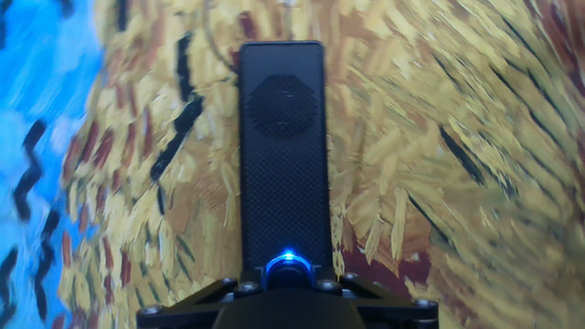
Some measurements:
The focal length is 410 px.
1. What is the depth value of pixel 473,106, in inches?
13.4 in.
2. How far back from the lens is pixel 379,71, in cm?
About 33.3 cm from the camera.
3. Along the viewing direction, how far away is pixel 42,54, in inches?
Close to 11.9 in.
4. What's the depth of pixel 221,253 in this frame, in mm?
It's 312 mm away.
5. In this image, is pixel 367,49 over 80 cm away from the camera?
nope
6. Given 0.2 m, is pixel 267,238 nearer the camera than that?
nope
